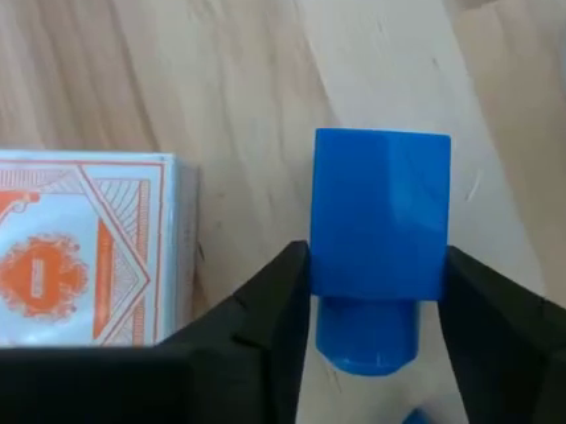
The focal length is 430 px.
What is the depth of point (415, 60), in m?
0.133
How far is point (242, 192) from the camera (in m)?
0.130
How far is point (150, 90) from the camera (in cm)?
13.2
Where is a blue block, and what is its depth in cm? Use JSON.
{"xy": [381, 172], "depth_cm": 9.9}
